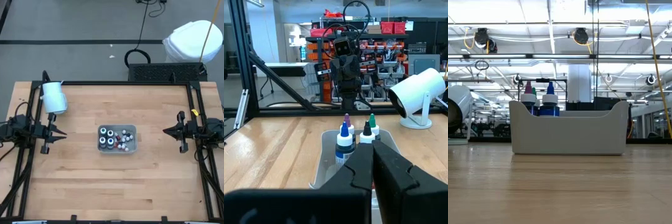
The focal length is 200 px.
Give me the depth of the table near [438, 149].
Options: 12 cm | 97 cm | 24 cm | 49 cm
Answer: 49 cm
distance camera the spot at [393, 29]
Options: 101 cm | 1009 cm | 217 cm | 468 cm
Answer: 217 cm
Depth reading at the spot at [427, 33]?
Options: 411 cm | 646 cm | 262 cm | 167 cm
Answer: 411 cm
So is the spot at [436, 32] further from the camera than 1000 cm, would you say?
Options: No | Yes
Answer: No
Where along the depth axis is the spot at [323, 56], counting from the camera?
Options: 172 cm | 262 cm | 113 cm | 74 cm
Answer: 262 cm
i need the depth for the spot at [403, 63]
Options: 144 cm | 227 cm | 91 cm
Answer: 227 cm
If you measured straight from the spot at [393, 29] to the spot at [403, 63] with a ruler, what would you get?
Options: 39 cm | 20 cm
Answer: 39 cm
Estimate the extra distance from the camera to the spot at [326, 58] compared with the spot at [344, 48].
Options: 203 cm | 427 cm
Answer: 203 cm
